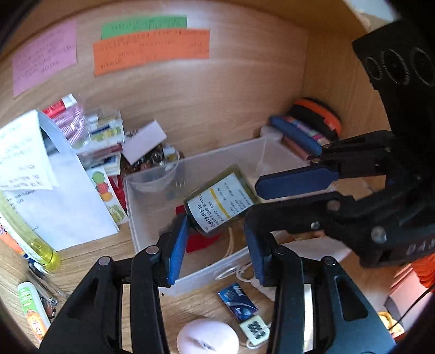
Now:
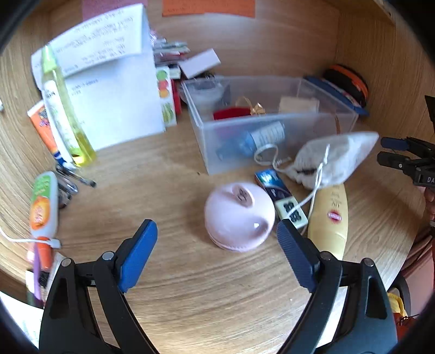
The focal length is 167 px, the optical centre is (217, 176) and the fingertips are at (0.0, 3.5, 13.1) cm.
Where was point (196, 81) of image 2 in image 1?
[139, 174]
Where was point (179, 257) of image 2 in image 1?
out of view
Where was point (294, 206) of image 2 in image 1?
[258, 324]
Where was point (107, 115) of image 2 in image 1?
[57, 222]
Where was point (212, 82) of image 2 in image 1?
[159, 169]
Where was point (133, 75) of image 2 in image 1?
[68, 185]
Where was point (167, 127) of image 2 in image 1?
[120, 225]
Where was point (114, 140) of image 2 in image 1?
[72, 242]
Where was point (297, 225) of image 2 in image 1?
[261, 340]
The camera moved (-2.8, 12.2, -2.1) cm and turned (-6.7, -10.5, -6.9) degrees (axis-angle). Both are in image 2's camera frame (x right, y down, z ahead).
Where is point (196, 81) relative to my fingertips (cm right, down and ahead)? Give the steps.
In image 1: (139, 174)
Lens distortion: too large to triangulate
Estimated depth ≈ 25.2 cm
Right of the camera ≈ -3.7 cm
Down from the camera ≈ -16.3 cm
From the fingertips = (right, down, depth) − fingertips = (-3.7, -16.3, 25.2) − (0.0, 3.5, 13.1) = (-3.7, -19.8, 12.1) cm
Between the fingers? no
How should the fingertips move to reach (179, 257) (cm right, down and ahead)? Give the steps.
In image 1: out of view, so can't triangulate
Estimated depth ≈ 13.8 cm
Right of the camera ≈ -3.5 cm
Down from the camera ≈ 7.4 cm
From the fingertips = (right, down, depth) − fingertips = (-3.5, 7.4, 13.8) − (0.0, 3.5, 13.1) = (-3.5, 3.9, 0.7) cm
Between the fingers? no
